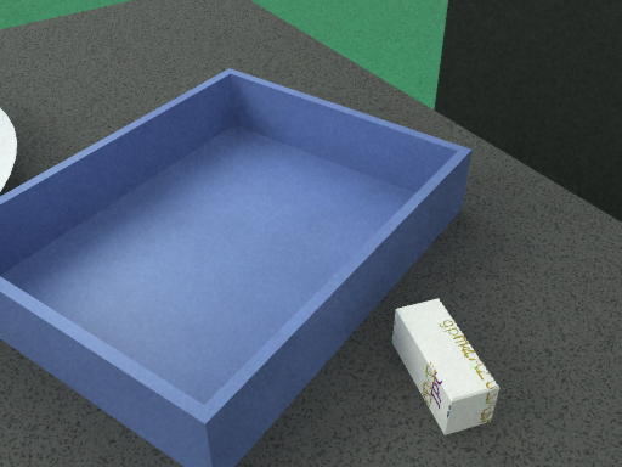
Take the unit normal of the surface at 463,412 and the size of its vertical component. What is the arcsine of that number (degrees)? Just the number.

0

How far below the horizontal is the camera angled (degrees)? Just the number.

39

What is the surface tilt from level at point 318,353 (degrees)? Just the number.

90

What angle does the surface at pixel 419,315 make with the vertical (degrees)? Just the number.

90

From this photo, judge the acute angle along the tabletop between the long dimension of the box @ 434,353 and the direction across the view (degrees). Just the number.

71

